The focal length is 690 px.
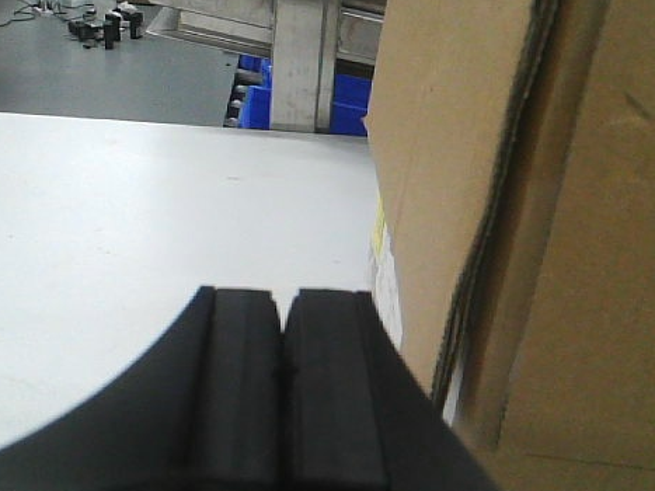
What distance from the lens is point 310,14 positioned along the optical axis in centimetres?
68.5

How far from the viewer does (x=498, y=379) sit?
17.9 centimetres

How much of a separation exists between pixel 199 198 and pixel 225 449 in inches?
20.02

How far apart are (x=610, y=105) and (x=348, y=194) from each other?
1.527ft

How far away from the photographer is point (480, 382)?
0.180 metres

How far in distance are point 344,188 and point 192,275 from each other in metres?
0.191

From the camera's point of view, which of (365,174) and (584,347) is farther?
(365,174)

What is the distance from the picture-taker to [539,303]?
168mm

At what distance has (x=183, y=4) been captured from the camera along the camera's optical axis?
27.66 inches

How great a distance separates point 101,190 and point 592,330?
18.68 inches

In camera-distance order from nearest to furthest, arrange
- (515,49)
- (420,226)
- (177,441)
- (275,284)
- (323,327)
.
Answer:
(177,441), (323,327), (515,49), (420,226), (275,284)

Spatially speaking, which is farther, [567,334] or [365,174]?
[365,174]

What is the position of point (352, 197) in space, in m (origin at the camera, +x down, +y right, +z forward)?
(-0.042, 0.022, 0.605)

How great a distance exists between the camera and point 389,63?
33.7cm

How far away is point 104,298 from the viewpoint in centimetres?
43.9

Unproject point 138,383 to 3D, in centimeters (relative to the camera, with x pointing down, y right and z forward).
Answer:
(1.6, -2.2, 8.2)

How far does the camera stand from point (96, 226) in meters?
0.514
